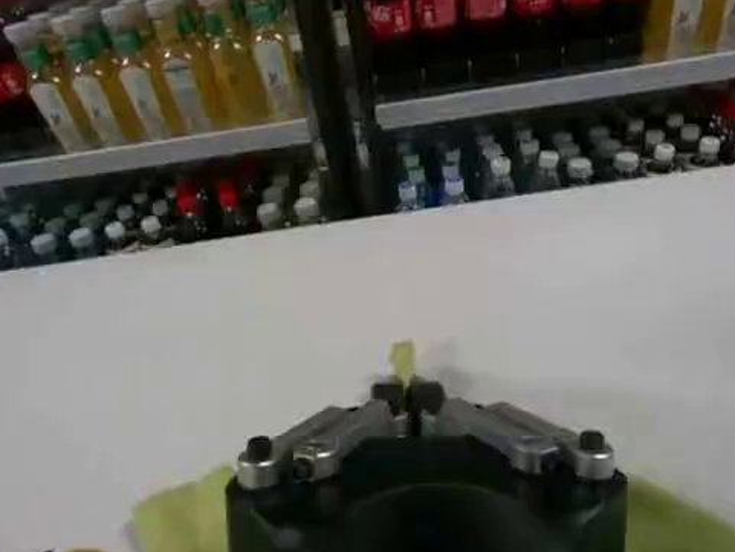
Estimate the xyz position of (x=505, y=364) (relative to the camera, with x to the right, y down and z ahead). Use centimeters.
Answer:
(6.3, 4.0, 22.6)

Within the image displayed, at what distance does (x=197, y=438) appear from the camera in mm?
222

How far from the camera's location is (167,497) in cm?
19.9

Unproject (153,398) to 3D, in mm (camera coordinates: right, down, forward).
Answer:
(-103, 59, 248)

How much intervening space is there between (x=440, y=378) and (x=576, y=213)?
16.4 centimetres

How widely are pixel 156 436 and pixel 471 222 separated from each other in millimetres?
220

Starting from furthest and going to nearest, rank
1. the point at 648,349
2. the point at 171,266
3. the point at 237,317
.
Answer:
the point at 171,266, the point at 237,317, the point at 648,349

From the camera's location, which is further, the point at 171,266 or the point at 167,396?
the point at 171,266

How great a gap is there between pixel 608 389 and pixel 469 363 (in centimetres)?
6.0

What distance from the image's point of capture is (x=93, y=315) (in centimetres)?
31.7

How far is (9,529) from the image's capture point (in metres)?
0.20

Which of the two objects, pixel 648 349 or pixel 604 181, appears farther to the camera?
pixel 604 181

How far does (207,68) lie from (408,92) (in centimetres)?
31.7

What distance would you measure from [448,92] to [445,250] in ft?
1.79

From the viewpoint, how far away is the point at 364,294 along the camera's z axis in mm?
288

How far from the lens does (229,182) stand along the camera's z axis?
3.252 feet

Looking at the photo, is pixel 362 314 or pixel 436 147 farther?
pixel 436 147

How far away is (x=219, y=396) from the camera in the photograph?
24.1 cm

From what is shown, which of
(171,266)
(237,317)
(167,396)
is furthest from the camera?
(171,266)

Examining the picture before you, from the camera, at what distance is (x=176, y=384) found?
25.3cm

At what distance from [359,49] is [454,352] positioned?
2.173 ft

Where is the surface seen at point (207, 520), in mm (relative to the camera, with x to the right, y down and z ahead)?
(-59, 91, 189)

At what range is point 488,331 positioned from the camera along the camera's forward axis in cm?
24.7
